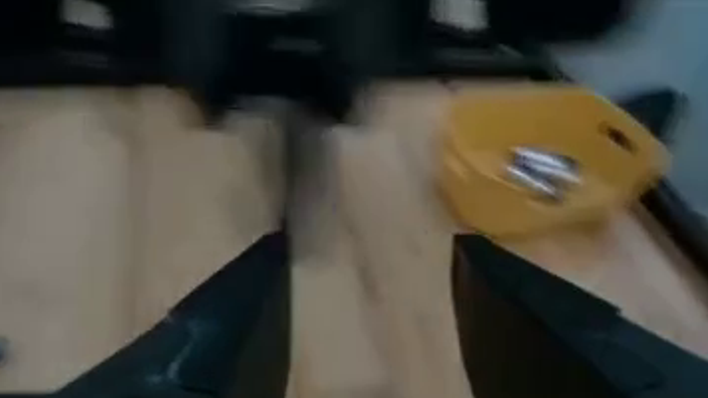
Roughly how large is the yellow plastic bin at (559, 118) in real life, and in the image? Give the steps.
Physical size: about 16.6 cm
Edge pixels: (440, 172), (659, 143)
Apparent size = sqrt((659 - 440)^2 + (172 - 143)^2) = 221 px
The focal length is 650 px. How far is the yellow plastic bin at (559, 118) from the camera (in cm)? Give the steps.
Distance from the camera = focal length * physical size / apparent size = 650 * 16.6 / 221 = 48.8 cm
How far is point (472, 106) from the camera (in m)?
0.507
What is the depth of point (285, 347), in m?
0.097
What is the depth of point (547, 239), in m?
0.473
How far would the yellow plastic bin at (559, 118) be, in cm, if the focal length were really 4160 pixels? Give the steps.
Distance from the camera = focal length * physical size / apparent size = 4160 * 16.6 / 221 = 312.5 cm
